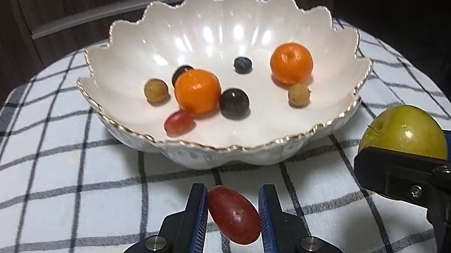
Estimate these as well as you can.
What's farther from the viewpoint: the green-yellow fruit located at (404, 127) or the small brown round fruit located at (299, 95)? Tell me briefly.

The small brown round fruit, it's more distant.

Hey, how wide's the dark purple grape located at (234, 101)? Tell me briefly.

It measures about 28 mm.

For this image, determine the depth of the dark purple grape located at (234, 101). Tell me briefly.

251 mm from the camera.

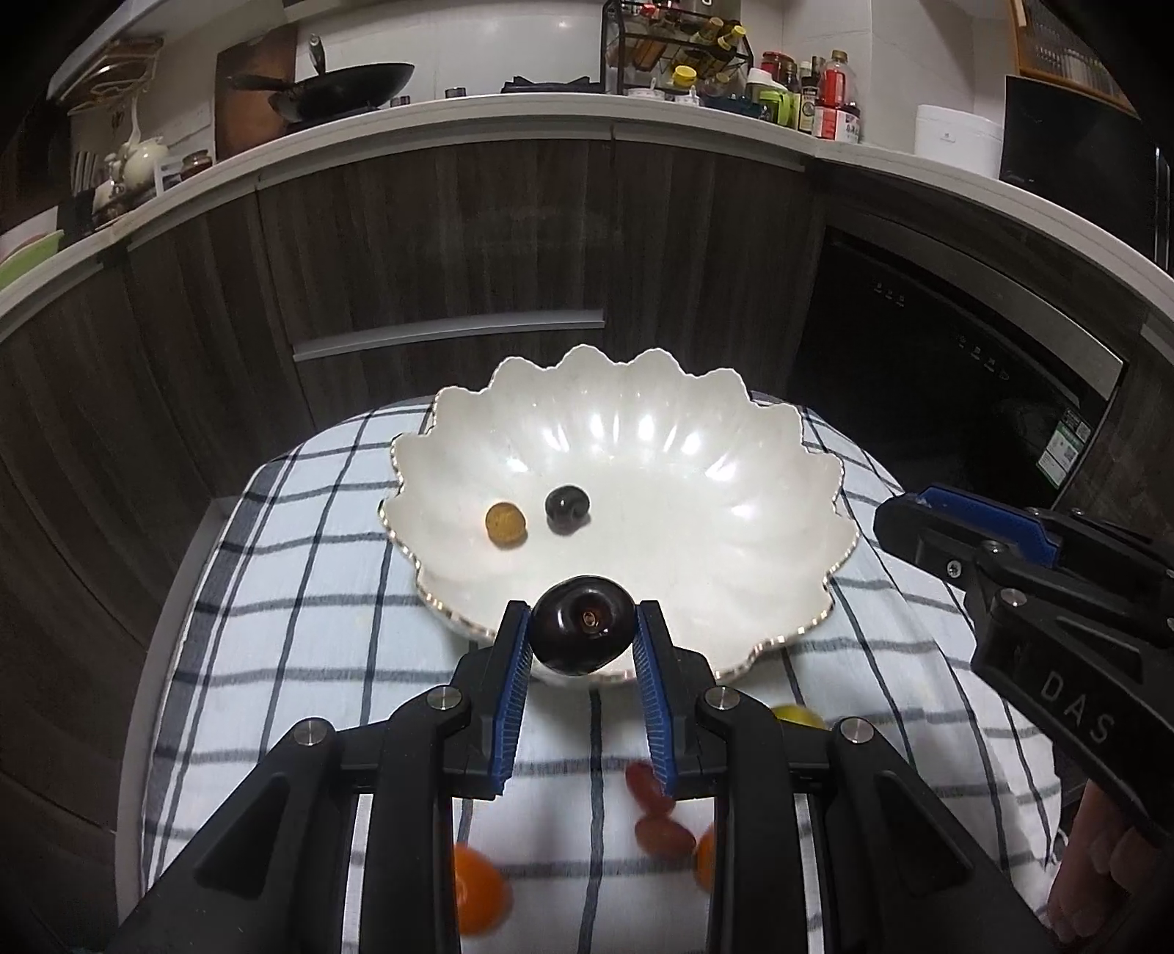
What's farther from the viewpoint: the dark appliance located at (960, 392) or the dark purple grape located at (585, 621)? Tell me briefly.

The dark appliance, it's more distant.

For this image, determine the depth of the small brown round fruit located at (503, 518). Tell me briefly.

273 mm from the camera.

